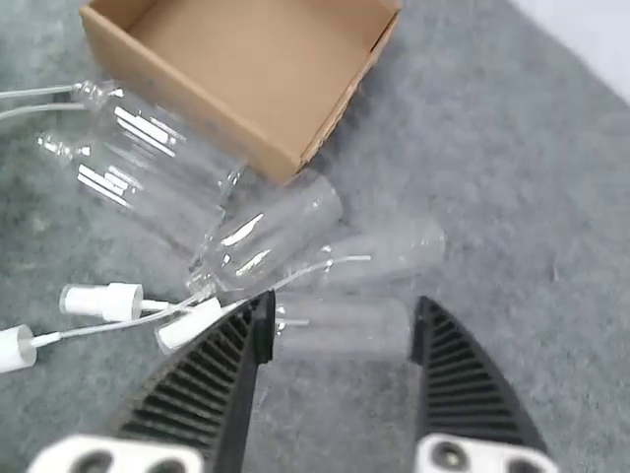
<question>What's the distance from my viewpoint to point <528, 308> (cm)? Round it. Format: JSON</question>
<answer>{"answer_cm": 36}</answer>
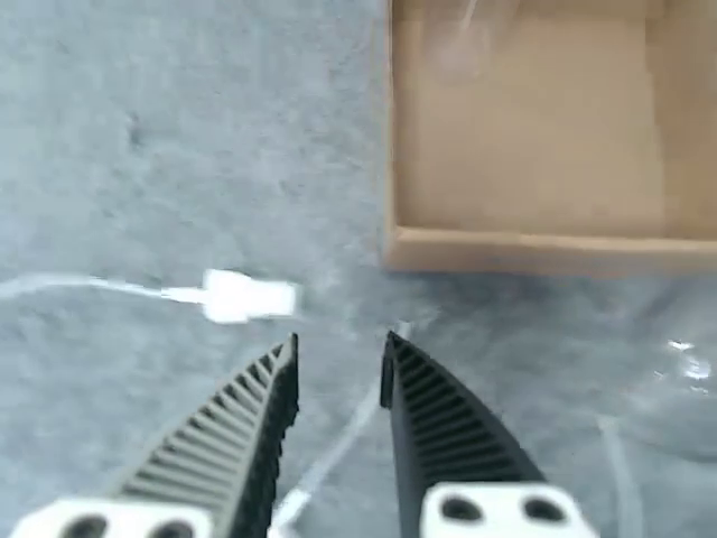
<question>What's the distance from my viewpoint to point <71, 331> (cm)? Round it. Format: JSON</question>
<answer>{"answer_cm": 23}</answer>
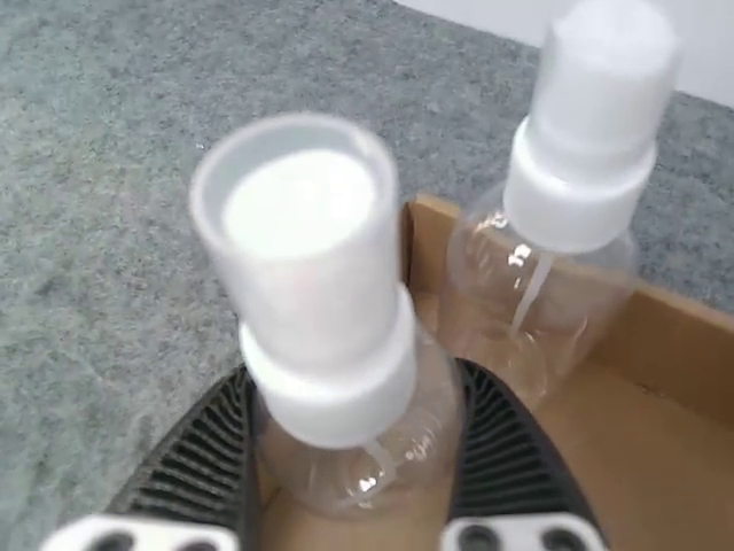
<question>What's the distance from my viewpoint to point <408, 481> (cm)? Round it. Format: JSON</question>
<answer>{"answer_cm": 11}</answer>
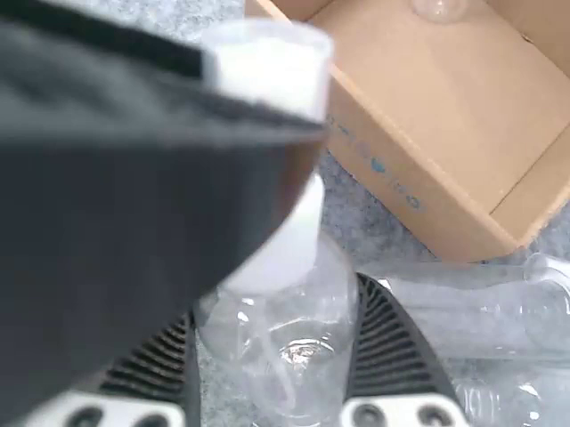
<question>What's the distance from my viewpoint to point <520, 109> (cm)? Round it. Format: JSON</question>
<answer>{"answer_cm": 24}</answer>
